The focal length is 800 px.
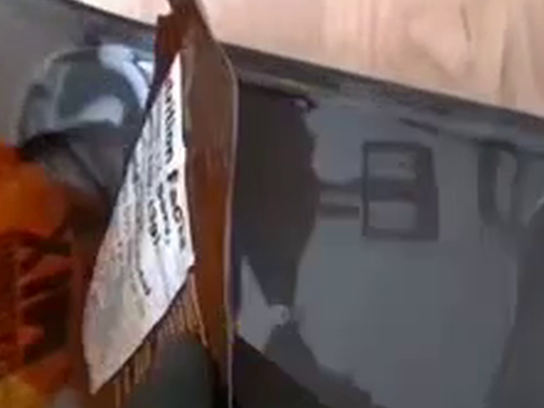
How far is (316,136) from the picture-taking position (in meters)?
0.23

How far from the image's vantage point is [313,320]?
0.23 meters

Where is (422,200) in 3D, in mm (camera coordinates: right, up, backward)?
(40, 1, -230)

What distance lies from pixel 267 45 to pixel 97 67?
0.152ft

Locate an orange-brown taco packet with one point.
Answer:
(161, 185)

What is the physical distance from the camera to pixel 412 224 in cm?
23.1

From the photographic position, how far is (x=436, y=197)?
0.755 feet

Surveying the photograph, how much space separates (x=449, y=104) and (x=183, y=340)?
0.466 ft

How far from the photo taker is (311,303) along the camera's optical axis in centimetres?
23.4

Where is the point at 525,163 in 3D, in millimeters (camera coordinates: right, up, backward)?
(66, 10, -230)

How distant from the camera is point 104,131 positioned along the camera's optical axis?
215mm

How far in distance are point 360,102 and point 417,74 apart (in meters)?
0.02

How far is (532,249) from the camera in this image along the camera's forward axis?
0.23 m

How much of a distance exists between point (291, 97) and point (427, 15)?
0.04 metres

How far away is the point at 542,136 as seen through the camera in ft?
0.75
